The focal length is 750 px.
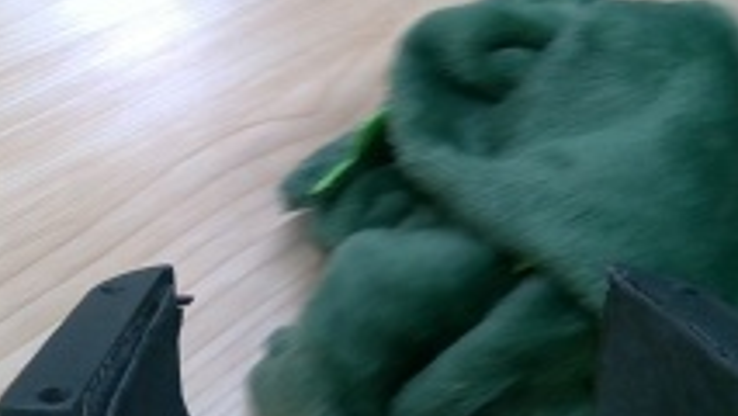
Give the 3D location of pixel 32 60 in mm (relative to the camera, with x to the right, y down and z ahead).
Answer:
(-123, -54, 272)

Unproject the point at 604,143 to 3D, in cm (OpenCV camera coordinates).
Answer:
(4.7, -1.2, 15.6)

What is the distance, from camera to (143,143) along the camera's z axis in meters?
0.253

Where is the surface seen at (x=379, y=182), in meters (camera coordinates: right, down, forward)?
(0.002, -0.007, 0.207)

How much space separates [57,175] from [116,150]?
21 mm

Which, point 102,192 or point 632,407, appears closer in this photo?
point 632,407

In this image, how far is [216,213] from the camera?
9.38 inches

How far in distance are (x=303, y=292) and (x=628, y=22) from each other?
0.371ft

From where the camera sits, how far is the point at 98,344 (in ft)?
0.254

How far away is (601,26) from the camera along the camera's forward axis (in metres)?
0.169

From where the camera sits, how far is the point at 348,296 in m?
0.166

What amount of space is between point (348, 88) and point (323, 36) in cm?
3.1

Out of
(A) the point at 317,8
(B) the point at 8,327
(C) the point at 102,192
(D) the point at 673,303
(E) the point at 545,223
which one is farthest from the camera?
(A) the point at 317,8

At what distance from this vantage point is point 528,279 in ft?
0.516

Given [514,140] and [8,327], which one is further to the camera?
[8,327]

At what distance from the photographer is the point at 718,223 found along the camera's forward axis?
0.494ft

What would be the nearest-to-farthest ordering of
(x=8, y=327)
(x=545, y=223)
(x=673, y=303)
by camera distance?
(x=673, y=303)
(x=545, y=223)
(x=8, y=327)

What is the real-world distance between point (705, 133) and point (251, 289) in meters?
0.127

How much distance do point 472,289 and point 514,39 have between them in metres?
0.064

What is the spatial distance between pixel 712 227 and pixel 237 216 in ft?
0.459

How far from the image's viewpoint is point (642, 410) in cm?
9.2

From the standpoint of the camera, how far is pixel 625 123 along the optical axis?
15.9cm

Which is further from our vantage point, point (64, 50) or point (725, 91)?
point (64, 50)
